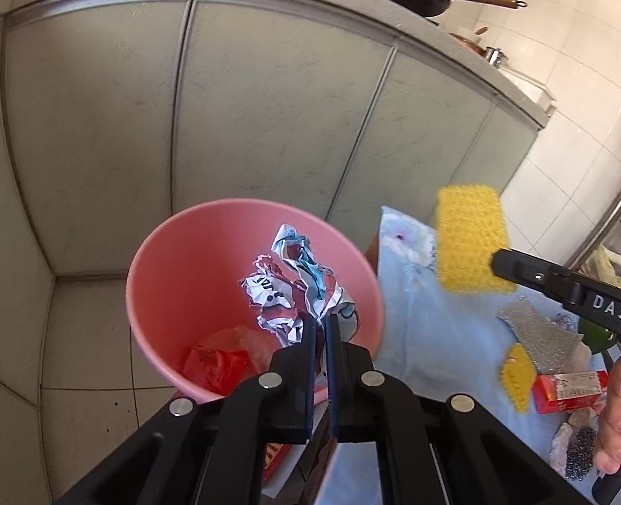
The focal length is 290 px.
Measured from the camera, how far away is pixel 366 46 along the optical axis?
0.448 m

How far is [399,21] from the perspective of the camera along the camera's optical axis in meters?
0.402

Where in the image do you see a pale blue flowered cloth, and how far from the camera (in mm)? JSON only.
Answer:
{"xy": [436, 333], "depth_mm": 260}

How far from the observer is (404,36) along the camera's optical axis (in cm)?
43.9

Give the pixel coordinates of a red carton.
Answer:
[566, 391]

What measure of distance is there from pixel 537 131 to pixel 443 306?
100.2cm

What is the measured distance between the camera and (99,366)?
0.512 meters

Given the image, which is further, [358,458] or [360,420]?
[358,458]

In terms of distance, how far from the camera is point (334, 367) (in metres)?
0.085

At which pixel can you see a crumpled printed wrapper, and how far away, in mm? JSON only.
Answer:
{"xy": [293, 284], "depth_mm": 136}

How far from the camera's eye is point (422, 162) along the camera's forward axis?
28.62 inches

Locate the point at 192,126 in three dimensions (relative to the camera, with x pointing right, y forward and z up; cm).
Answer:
(-22.2, 46.9, 23.4)

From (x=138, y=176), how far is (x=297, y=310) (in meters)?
0.534

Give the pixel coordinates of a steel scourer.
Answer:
(580, 452)

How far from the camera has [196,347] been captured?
1.169ft

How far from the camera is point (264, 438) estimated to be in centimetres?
6.1

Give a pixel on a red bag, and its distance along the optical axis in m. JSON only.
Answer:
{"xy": [219, 361], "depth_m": 0.359}

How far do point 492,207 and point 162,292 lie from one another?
0.299 metres

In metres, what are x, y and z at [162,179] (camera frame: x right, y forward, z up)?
(-0.305, 0.523, 0.148)

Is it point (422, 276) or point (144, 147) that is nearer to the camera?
point (422, 276)

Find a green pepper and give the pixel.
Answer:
(596, 340)

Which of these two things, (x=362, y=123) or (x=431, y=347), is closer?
(x=431, y=347)

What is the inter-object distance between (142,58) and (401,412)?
0.546m
